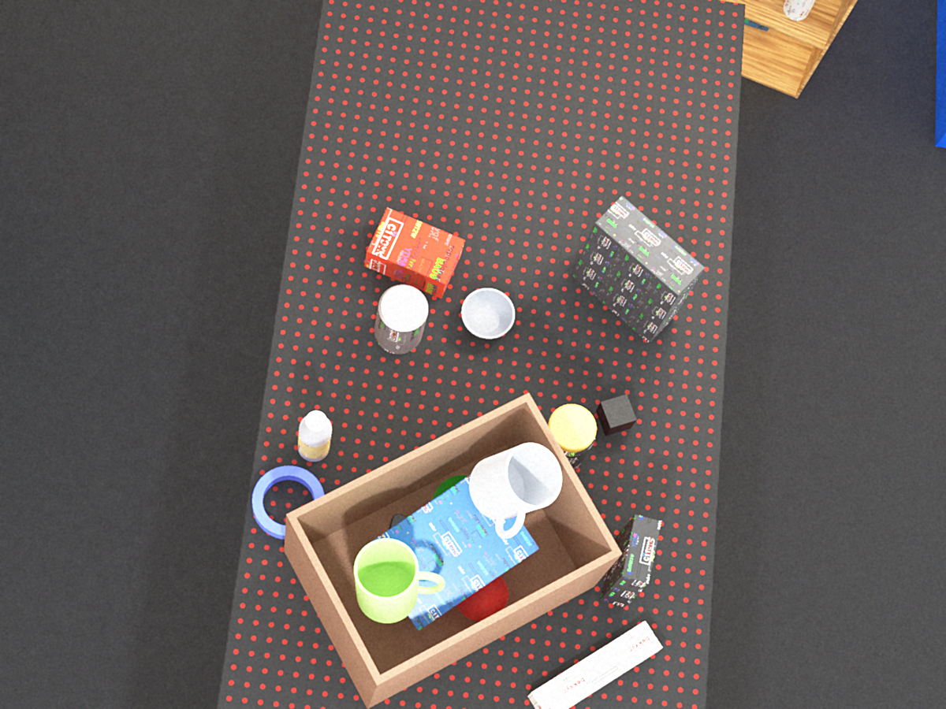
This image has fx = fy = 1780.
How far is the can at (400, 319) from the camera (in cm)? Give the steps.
Physical size ≈ 7.1 cm
Edges: (377, 315), (424, 323)
Size in the image = √((424 - 377)² + (323 - 315)²) = 48 px
Distance = focal length × physical size / size in the image = 1780 × 7.1 / 48 = 263.3 cm
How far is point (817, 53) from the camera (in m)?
3.69
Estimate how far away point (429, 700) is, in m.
2.56
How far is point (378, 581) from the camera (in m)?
2.47
